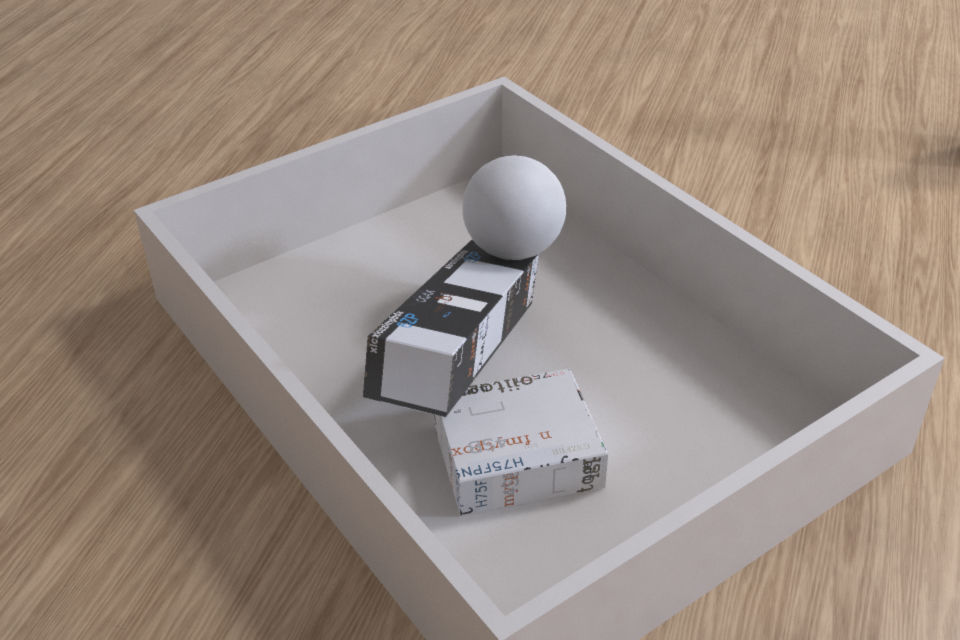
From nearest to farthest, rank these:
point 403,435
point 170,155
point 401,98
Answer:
point 403,435 < point 170,155 < point 401,98

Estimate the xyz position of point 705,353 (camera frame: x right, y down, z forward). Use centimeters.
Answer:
(14.5, 2.2, 71.3)

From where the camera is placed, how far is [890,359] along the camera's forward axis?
62.2cm

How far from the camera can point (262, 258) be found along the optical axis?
79.2cm

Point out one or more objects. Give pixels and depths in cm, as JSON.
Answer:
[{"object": "ball", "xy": [514, 207], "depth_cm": 67.8}]

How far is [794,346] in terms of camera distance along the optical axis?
68.4 centimetres

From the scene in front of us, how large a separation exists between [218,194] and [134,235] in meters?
0.120

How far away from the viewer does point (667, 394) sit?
2.247 feet

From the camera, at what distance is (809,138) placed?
91.8cm

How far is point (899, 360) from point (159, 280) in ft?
1.528

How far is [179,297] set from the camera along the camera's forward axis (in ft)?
2.325

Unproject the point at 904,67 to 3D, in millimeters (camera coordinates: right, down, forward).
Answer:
(387, -230, 1010)

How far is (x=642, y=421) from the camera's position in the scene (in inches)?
26.27

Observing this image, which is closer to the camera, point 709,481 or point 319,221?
point 709,481

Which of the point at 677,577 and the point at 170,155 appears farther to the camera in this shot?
the point at 170,155

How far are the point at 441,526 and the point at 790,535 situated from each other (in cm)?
19.1

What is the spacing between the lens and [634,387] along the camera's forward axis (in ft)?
2.263

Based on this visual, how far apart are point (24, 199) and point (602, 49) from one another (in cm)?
53.0
